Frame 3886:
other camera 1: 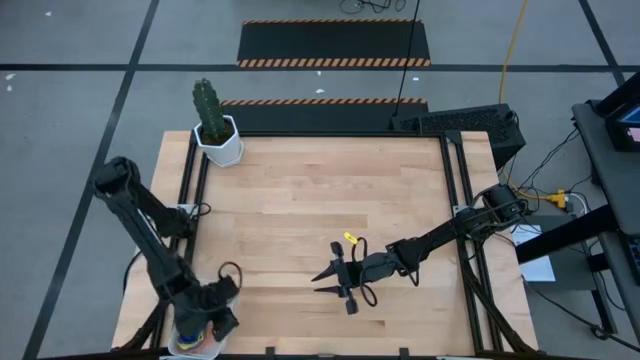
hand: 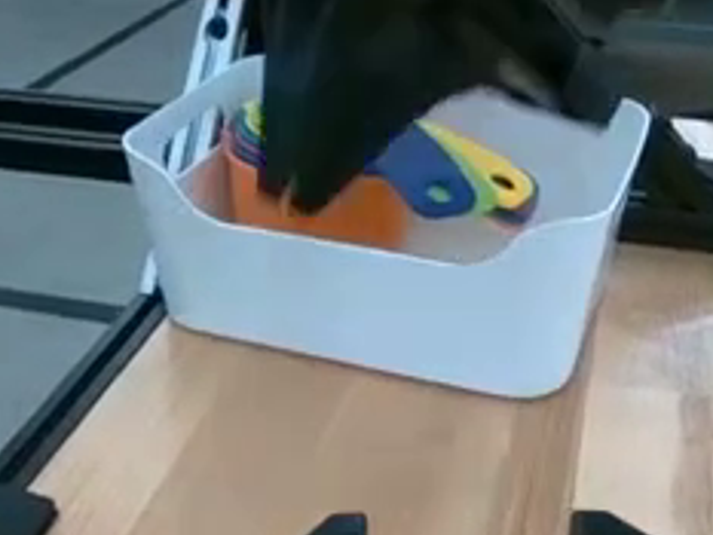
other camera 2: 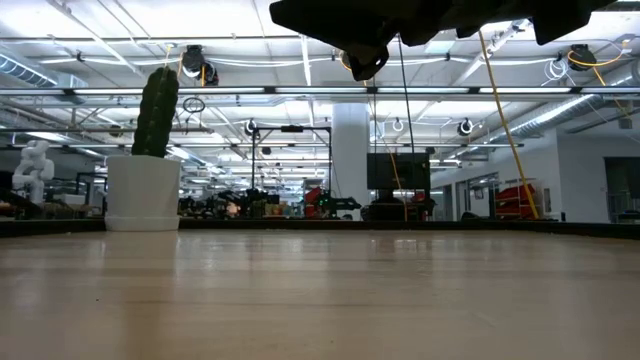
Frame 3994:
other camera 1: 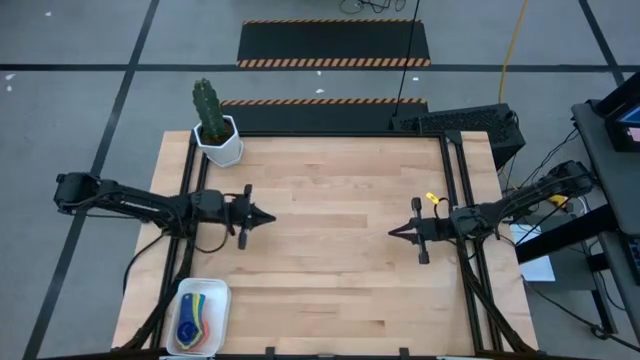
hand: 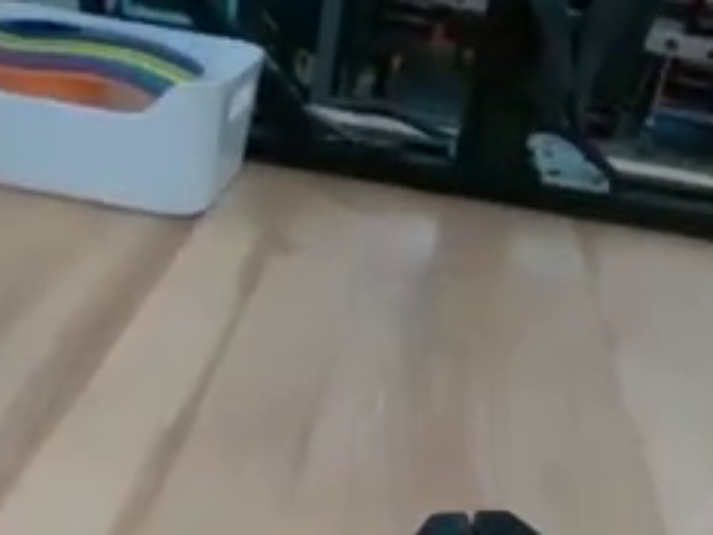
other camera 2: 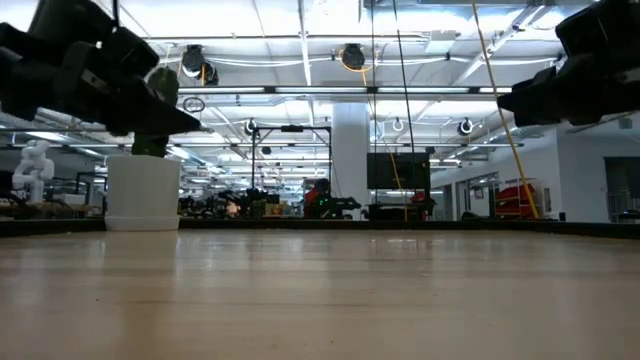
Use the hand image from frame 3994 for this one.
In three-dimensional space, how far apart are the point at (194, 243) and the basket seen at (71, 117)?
roughly 96 mm
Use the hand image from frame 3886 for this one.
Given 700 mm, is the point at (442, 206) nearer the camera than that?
Yes.
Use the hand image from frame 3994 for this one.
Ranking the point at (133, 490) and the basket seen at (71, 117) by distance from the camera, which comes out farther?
The farther one is the basket seen at (71, 117).
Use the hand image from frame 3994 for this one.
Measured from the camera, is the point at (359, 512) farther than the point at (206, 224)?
No.
